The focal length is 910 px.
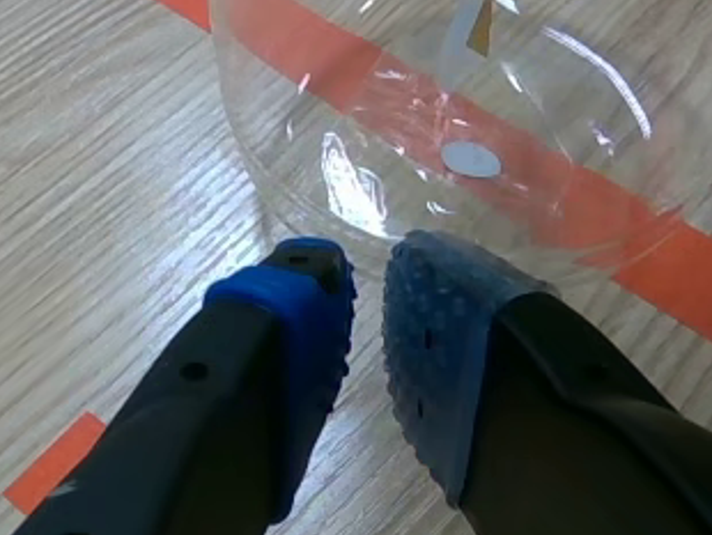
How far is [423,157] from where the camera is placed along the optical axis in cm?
18.5

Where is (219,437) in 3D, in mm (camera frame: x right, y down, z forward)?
(-12, 15, 82)

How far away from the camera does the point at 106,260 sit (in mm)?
178

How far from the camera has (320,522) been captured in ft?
0.481

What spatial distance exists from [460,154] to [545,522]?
103 mm

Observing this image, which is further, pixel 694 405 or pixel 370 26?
pixel 370 26

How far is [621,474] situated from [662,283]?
96 mm

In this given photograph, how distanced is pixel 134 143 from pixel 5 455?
7.3 cm

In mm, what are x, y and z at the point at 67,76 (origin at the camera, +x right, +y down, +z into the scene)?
(-68, -45, 208)

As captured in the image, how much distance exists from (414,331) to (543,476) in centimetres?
3.1

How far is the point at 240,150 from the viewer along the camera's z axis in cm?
19.2

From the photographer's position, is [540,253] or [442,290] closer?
[442,290]

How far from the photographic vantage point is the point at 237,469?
90 mm

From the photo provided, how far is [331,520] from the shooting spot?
147mm

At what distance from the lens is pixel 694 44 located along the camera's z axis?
20.3cm

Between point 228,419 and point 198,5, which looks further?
point 198,5

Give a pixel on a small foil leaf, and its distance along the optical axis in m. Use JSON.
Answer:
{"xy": [478, 17], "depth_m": 0.208}

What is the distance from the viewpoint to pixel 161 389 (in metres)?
0.086
